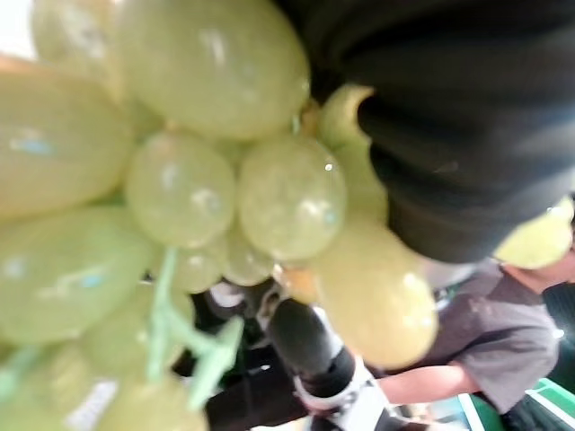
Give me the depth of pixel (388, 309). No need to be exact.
Roughly 3 in.
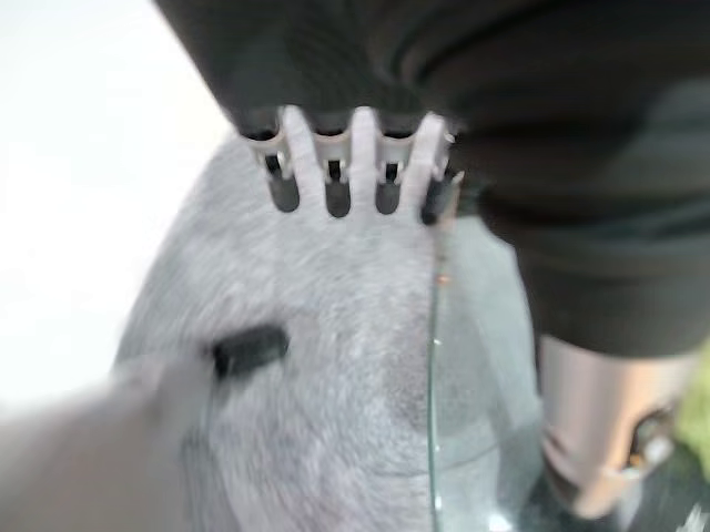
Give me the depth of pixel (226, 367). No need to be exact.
Roughly 21 in.
